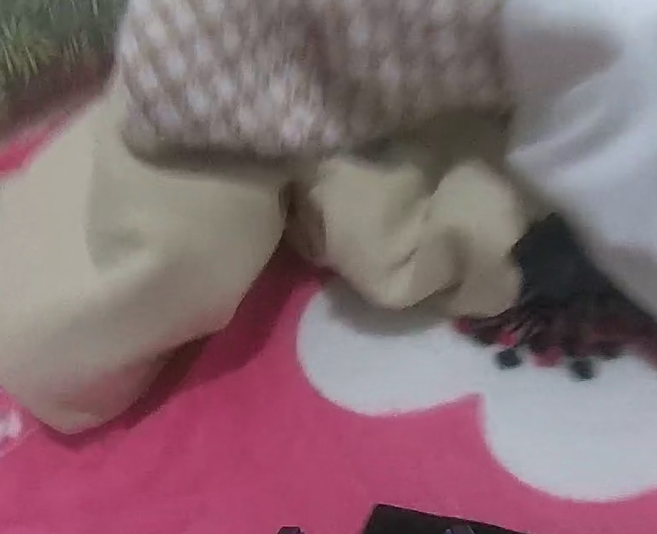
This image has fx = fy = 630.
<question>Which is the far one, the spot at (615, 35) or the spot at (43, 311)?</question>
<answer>The spot at (43, 311)</answer>
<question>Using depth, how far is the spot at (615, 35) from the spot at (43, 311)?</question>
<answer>About 7.5 inches</answer>
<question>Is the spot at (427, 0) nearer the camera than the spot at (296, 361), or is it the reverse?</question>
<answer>The spot at (427, 0)</answer>
